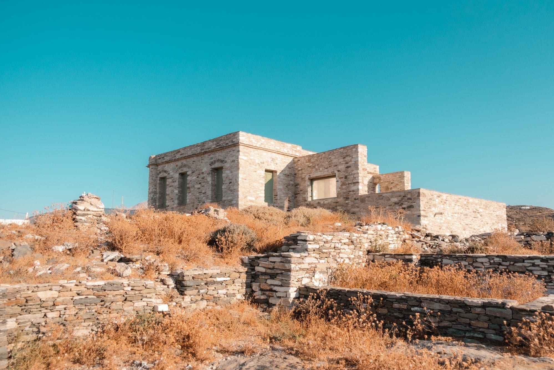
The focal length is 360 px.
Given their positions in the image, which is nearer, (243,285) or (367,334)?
(367,334)

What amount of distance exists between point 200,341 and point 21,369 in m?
2.55

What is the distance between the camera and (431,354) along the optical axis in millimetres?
5098

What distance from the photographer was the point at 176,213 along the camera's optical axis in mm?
12448

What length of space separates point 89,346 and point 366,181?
47.1 feet

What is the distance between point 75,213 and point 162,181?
12.8m

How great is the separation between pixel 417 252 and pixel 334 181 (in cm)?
917

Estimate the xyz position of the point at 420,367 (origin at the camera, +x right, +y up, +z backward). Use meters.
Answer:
(1.86, -2.36, -4.66)

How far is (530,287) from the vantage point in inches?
311

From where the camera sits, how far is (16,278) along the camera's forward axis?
690 cm

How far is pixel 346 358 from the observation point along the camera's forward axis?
18.4ft

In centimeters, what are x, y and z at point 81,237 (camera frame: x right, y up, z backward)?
(-501, -134, -925)

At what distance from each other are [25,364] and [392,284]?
7337mm

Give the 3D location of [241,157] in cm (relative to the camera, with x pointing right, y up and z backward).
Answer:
(-183, 142, -1853)

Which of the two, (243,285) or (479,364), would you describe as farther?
(243,285)

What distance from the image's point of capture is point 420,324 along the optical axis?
656 centimetres

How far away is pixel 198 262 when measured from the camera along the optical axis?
362 inches

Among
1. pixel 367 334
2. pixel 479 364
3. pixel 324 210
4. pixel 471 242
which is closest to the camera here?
pixel 479 364

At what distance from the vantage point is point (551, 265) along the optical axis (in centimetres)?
907

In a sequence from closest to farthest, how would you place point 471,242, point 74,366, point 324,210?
1. point 74,366
2. point 471,242
3. point 324,210

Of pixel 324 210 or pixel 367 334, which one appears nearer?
pixel 367 334

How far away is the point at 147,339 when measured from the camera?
250 inches

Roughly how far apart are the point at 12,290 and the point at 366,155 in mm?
15214
